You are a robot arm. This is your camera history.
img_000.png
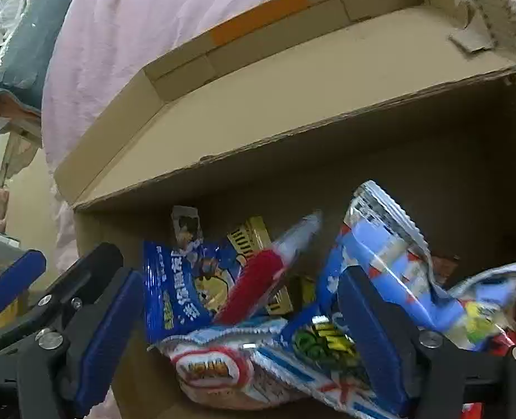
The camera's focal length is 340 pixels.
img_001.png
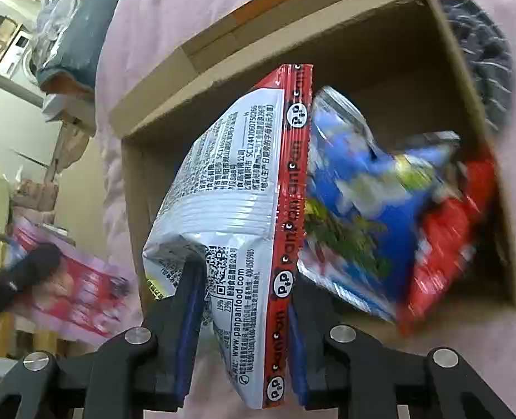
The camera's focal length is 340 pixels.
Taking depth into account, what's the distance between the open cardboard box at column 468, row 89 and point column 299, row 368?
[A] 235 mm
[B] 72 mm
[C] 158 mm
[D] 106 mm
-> [C] 158 mm
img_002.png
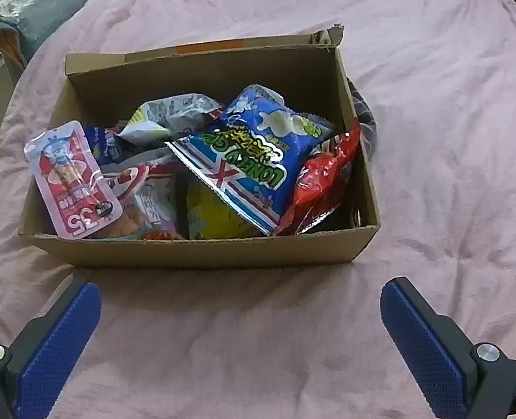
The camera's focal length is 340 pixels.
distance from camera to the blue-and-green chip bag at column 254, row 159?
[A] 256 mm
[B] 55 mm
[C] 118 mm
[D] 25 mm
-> [A] 256 mm
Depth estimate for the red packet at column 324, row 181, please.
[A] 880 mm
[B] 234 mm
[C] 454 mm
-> [B] 234 mm
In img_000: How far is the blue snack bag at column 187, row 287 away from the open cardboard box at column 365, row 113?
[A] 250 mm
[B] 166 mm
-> [B] 166 mm
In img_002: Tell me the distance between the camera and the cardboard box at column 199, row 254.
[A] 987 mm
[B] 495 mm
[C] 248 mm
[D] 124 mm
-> [C] 248 mm
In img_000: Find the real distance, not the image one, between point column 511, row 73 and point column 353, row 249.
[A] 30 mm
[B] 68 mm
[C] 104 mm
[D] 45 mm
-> [C] 104 mm
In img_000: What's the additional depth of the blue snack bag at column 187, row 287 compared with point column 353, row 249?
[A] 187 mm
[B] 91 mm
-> [B] 91 mm
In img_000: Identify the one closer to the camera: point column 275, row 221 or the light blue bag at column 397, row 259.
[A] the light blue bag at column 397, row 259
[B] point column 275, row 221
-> [A] the light blue bag at column 397, row 259
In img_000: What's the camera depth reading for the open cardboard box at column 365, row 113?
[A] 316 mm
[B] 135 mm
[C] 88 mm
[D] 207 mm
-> [B] 135 mm
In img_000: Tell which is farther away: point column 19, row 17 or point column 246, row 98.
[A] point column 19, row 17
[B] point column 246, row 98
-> [A] point column 19, row 17
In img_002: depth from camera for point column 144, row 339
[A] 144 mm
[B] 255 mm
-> [B] 255 mm
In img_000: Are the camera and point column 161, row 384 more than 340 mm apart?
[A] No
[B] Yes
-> [A] No
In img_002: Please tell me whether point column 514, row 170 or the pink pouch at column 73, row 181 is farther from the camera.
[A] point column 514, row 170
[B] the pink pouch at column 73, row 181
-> [A] point column 514, row 170
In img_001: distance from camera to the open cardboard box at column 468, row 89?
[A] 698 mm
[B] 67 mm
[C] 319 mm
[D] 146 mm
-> [D] 146 mm
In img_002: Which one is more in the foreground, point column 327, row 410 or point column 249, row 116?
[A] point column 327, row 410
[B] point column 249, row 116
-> [A] point column 327, row 410
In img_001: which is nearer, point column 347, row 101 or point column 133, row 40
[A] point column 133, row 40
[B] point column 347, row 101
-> [B] point column 347, row 101
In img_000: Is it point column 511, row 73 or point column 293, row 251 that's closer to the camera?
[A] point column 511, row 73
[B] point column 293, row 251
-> [A] point column 511, row 73
